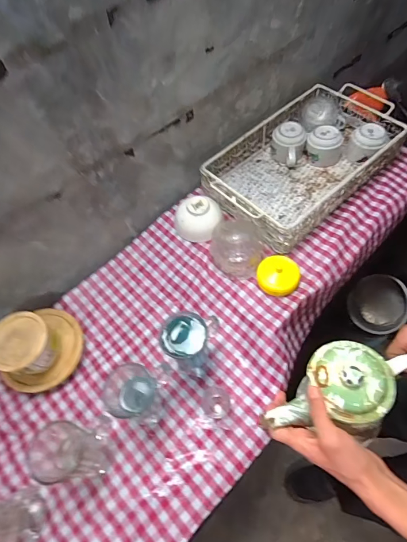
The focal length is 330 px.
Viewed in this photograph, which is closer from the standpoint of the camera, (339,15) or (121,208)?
(121,208)

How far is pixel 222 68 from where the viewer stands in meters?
0.612

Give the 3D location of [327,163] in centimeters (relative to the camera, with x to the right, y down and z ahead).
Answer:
(29.0, -25.1, 77.5)

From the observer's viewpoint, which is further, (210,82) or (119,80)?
(210,82)

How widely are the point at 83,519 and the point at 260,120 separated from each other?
2.844ft

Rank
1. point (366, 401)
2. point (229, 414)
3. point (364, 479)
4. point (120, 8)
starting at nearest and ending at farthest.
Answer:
point (364, 479)
point (366, 401)
point (120, 8)
point (229, 414)

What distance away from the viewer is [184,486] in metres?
0.527

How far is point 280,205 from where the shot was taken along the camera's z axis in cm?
74.3

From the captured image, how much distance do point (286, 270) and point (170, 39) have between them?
1.423ft

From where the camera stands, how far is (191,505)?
51.3 centimetres

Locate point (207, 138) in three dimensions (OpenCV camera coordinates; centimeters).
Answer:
(0.9, -28.6, 71.5)

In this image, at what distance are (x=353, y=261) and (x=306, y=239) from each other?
0.358 ft

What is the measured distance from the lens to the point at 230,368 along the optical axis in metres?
0.612

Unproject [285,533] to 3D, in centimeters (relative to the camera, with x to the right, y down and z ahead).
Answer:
(26.0, 82.8, 104.3)

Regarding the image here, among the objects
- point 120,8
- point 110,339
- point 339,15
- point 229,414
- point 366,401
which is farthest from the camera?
point 339,15

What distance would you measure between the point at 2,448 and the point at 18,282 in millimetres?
285

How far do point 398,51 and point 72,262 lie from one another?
1.172 m

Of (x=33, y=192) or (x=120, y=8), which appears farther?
(x=33, y=192)

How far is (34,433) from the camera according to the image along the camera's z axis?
1.842 feet

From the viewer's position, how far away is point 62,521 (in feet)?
1.677

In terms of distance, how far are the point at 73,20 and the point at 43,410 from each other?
59.1cm

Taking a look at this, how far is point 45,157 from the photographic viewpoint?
1.618 feet

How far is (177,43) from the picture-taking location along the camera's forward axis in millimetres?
524
